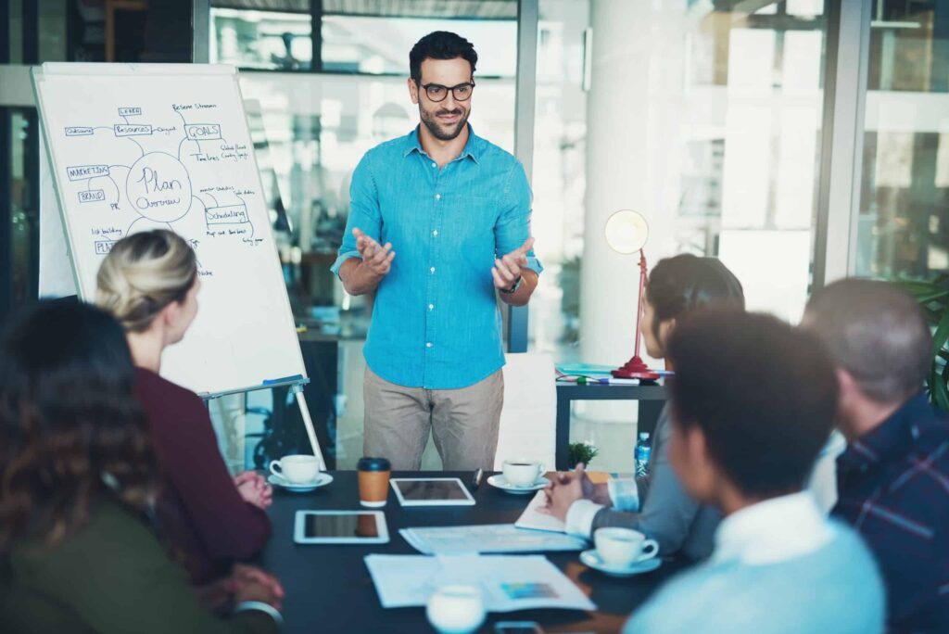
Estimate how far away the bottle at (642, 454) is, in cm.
450.0
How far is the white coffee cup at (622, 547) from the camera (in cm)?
250.9
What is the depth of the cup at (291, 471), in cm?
307.2
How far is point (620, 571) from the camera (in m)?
2.502
